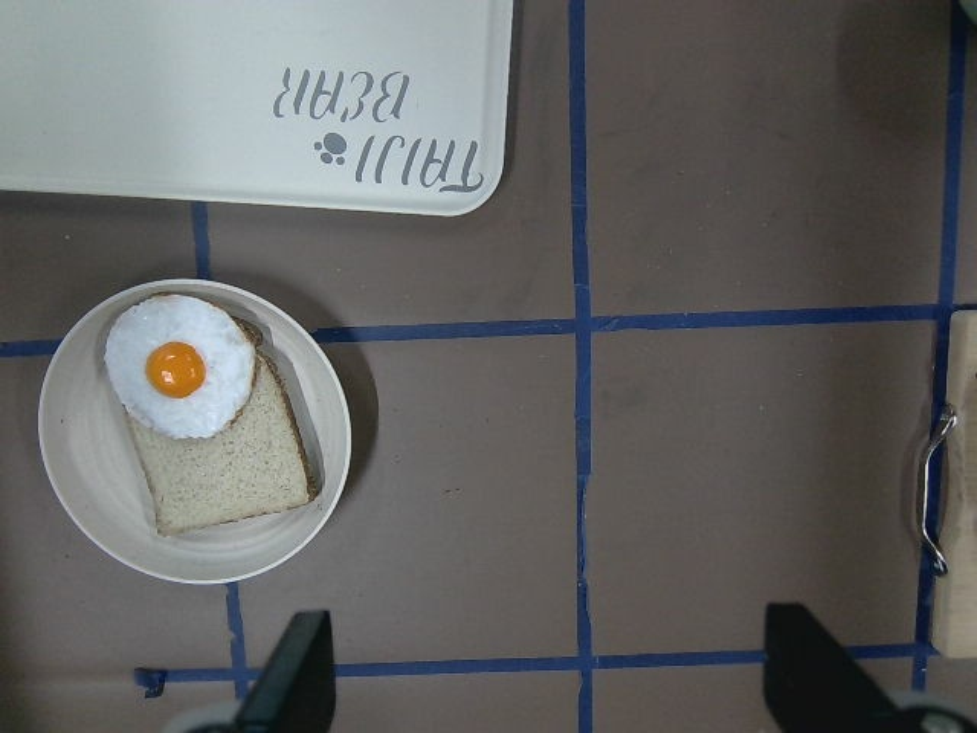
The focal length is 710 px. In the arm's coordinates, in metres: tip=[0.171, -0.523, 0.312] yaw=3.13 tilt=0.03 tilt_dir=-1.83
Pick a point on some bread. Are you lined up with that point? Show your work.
Bread: at (235, 474)
Where the gripper would land: (508, 413)
Offset right in the picture ~ -0.178 m
Offset up in the picture ~ -0.033 m
Picture right, in the arm's axes = (cos(yaw), sin(yaw)) = (cos(3.13), sin(3.13)) = (-1.000, 0.012)
Picture up, in the arm's axes = (-sin(yaw), cos(yaw)) = (-0.012, -1.000)
Move = offset right * picture right + offset up * picture up = -0.178 * (-1.000, 0.012) + (-0.033) * (-0.012, -1.000) = (0.178, 0.031) m
Goal = tip + move = (0.171, -0.523) + (0.178, 0.031) = (0.349, -0.492) m
Length of the move = sqrt(0.178**2 + 0.031**2) = 0.181 m
Lined up (within 0.02 m)? 0.181 >= 0.02, so no
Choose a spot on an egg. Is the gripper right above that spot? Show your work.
Egg: at (177, 355)
Where the gripper would land: (508, 413)
Offset right in the picture ~ -0.204 m
Offset up in the picture ~ 0.047 m
Picture right, in the arm's axes = (cos(yaw), sin(yaw)) = (cos(3.13), sin(3.13)) = (-1.000, 0.012)
Picture up, in the arm's axes = (-sin(yaw), cos(yaw)) = (-0.012, -1.000)
Move = offset right * picture right + offset up * picture up = -0.204 * (-1.000, 0.012) + 0.047 * (-0.012, -1.000) = (0.203, -0.049) m
Goal = tip + move = (0.171, -0.523) + (0.203, -0.049) = (0.374, -0.572) m
Length of the move = sqrt(0.203**2 + (-0.049)**2) = 0.209 m
Lined up (within 0.02 m)? 0.209 >= 0.02, so no
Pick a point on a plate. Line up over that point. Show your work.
Plate: at (93, 466)
Where the gripper would land: (508, 413)
Offset right in the picture ~ -0.274 m
Offset up in the picture ~ -0.027 m
Picture right, in the arm's axes = (cos(yaw), sin(yaw)) = (cos(3.13), sin(3.13)) = (-1.000, 0.012)
Picture up, in the arm's axes = (-sin(yaw), cos(yaw)) = (-0.012, -1.000)
Move = offset right * picture right + offset up * picture up = -0.274 * (-1.000, 0.012) + (-0.027) * (-0.012, -1.000) = (0.274, 0.024) m
Goal = tip + move = (0.171, -0.523) + (0.274, 0.024) = (0.445, -0.499) m
Length of the move = sqrt(0.274**2 + 0.024**2) = 0.275 m
Lined up to begin with (within 0.02 m)? 0.275 >= 0.02, so no
